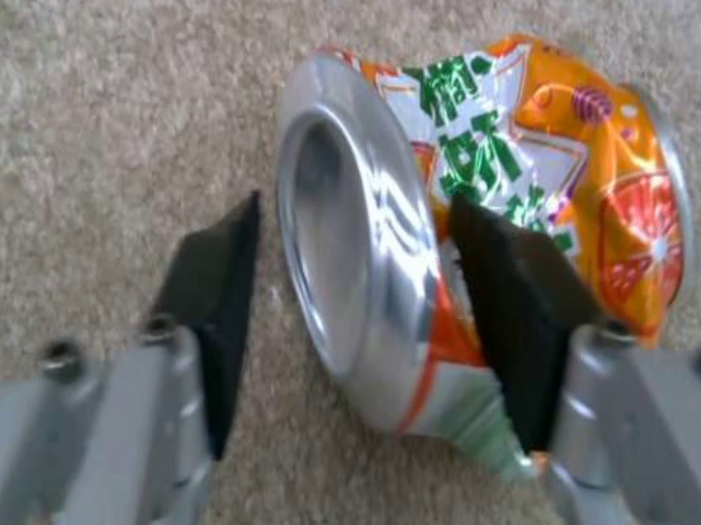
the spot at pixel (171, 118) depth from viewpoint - 5.5 inches
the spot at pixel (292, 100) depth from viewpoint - 4.7 inches
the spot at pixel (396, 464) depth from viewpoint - 5.0 inches
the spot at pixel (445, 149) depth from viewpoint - 5.2 inches
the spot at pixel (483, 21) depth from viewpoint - 7.6 inches
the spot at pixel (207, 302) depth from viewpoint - 3.3 inches
